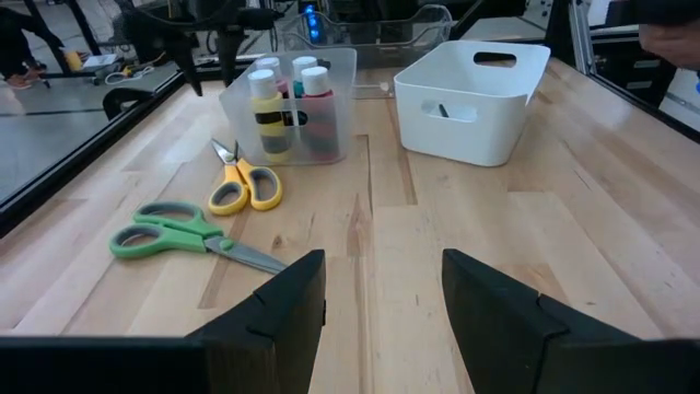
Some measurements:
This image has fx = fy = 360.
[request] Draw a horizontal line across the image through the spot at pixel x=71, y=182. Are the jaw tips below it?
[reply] yes
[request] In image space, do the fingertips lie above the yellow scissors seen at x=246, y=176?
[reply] no
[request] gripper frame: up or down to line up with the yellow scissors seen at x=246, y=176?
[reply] down
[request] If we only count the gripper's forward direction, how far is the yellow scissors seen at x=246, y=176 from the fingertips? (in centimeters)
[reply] 27.1 cm
